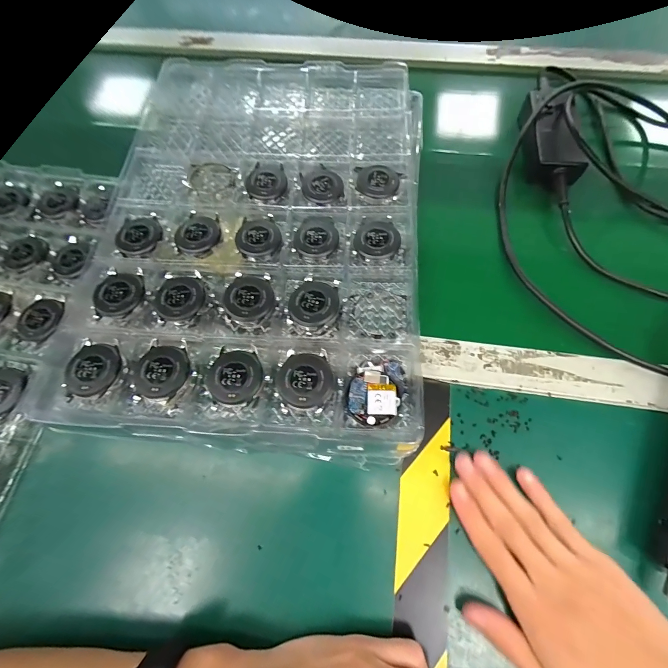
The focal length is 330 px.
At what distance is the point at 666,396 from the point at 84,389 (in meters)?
0.488

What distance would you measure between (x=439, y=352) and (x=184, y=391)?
222 millimetres

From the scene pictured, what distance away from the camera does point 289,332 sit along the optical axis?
0.290 m

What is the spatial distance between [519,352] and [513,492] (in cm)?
12.1

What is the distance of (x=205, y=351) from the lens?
285 mm

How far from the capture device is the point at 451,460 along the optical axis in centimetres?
27.2

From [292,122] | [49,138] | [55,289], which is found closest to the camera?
[55,289]

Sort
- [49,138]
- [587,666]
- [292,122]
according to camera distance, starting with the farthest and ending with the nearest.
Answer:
[49,138]
[292,122]
[587,666]

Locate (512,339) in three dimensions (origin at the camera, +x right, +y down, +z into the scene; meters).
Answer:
(0.168, 0.005, 0.314)

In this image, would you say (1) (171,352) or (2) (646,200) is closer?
(1) (171,352)

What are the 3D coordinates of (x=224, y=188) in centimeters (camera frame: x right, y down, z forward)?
(-11.5, -15.4, 34.9)

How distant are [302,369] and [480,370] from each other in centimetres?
16.2

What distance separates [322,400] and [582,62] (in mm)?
569

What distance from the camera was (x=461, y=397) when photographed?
0.959ft

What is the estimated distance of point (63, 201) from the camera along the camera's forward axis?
37.0 centimetres

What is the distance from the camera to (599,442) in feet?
0.904

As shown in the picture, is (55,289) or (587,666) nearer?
(587,666)

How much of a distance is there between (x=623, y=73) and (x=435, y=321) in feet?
1.496

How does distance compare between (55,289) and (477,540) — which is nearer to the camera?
(477,540)

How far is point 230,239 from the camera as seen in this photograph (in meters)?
0.323

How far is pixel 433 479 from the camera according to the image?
0.270m

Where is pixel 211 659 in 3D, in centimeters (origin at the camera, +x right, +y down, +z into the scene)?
(-7.6, 20.2, 20.6)

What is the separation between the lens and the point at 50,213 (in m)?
0.373
